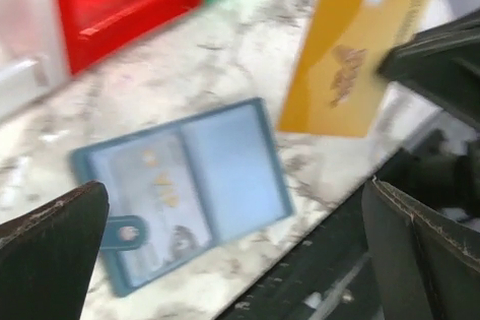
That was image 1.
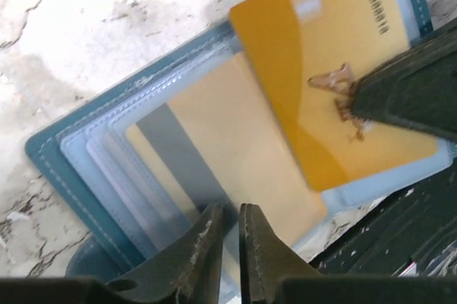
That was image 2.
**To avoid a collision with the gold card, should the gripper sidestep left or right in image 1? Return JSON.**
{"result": "left"}

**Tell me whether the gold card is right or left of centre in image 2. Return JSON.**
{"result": "right"}

